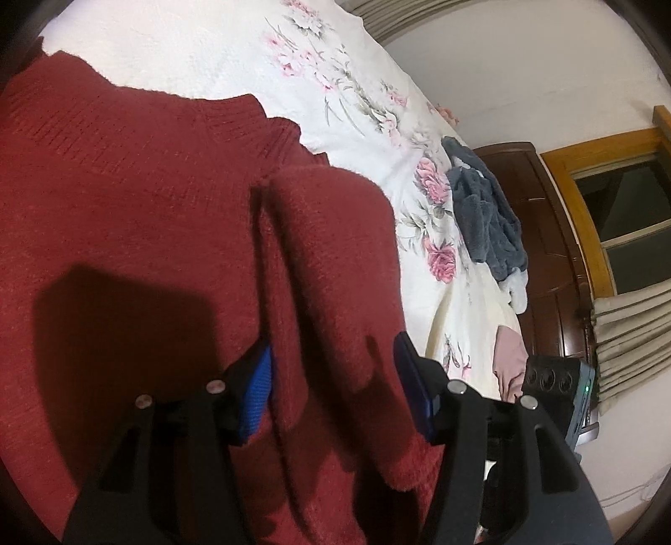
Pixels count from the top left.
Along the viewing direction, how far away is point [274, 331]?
4.6 in.
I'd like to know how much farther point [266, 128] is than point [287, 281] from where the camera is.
2.2 in.
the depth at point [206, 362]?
4.1 in.
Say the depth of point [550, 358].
6.8 in.
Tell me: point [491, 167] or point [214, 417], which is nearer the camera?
Point [214, 417].
